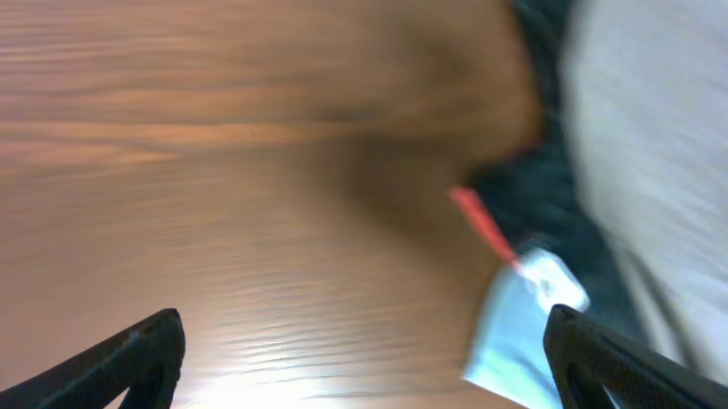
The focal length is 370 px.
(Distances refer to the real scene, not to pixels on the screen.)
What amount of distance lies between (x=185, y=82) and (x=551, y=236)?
0.837ft

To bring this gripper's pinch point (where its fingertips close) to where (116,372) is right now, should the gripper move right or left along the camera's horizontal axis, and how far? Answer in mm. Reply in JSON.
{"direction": "left", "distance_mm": 48}

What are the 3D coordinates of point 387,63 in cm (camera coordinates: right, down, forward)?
(1.8, -9.6, 25.2)

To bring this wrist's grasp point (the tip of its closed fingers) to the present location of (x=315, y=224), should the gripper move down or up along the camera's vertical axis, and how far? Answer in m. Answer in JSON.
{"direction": "up", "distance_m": 0.021}

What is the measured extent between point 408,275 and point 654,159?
0.170 metres

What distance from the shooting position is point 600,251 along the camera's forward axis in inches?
8.62

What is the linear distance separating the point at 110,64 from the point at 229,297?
0.578 ft

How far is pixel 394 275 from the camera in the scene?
23.0 centimetres

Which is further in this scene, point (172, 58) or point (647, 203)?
point (172, 58)

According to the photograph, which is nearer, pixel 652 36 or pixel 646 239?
pixel 646 239

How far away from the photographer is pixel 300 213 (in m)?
0.234

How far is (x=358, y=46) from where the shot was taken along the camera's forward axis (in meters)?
0.254

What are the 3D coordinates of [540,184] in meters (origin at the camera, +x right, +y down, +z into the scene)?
(0.114, -0.012, 0.232)

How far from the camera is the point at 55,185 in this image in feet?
0.761

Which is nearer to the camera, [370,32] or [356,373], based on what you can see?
[356,373]

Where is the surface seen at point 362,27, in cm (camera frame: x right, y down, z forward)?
(0.1, -12.2, 25.6)

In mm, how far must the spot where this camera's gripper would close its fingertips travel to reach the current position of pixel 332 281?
135

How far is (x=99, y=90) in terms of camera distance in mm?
243

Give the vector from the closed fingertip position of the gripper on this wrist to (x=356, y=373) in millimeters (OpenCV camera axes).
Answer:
(-2, 67, 126)

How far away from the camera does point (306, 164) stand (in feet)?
0.785

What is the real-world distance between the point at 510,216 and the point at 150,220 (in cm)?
22.4

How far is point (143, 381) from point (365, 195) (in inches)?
6.63

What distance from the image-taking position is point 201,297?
0.735 ft

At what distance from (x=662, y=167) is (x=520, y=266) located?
11.0 cm

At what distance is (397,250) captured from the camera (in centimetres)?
23.3
